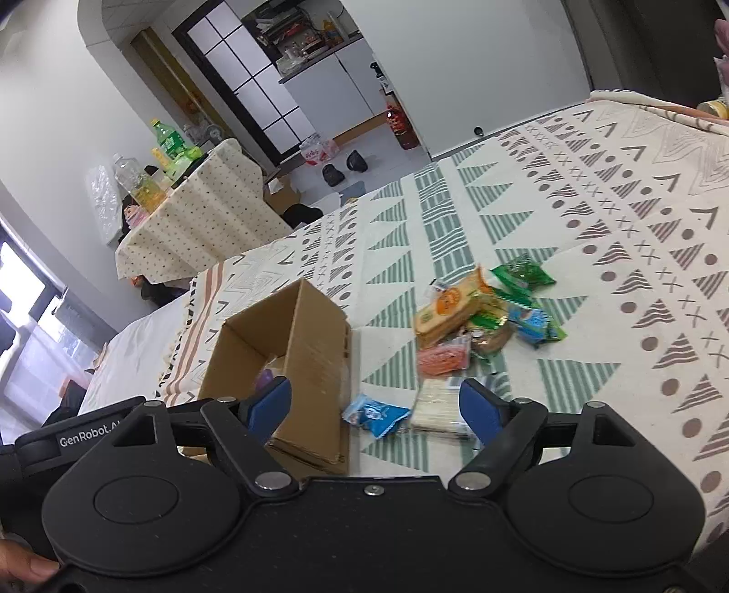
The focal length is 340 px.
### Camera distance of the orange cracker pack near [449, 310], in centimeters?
32.8 centimeters.

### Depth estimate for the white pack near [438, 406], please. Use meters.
0.275 meters.

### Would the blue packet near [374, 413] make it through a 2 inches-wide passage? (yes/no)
Yes.

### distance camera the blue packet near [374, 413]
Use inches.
11.8 inches.

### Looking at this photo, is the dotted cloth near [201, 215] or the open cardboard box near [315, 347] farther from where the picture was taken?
The dotted cloth.

